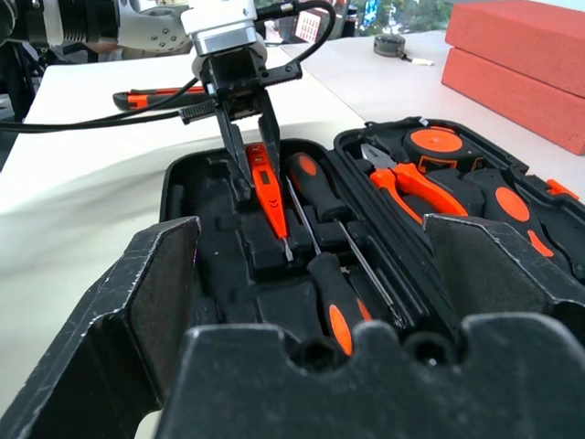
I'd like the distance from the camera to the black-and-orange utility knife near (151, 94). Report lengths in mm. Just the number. 441
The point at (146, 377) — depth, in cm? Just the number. 6.3
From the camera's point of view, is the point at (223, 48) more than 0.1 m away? yes
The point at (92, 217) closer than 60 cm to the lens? yes
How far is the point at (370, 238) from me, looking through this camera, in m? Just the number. 0.242
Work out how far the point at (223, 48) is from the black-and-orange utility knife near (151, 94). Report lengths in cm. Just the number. 23.1
